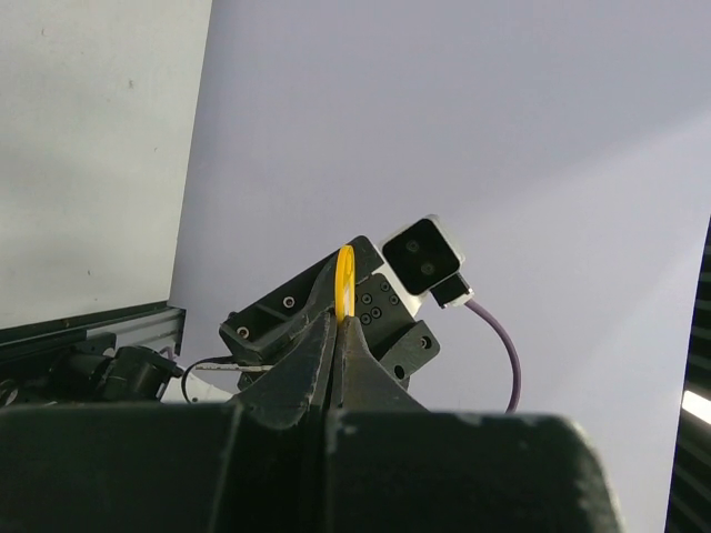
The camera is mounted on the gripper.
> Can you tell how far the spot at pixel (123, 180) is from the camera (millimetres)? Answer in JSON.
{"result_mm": 603}
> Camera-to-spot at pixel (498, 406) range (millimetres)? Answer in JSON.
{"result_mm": 765}
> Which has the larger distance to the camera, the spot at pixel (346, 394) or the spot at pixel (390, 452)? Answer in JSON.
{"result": "spot at pixel (346, 394)"}
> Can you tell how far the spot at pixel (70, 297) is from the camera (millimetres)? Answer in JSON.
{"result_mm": 541}
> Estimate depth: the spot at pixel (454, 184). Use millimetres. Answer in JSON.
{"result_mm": 770}
